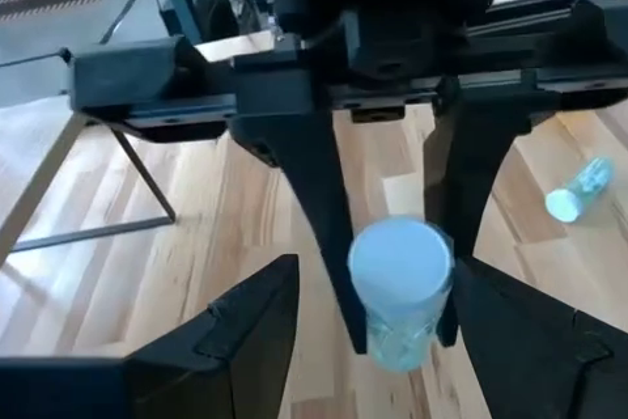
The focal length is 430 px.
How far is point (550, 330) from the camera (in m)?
0.067
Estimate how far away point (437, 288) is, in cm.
10.3
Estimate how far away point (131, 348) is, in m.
0.323
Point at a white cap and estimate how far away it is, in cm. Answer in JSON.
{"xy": [565, 206], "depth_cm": 32.7}
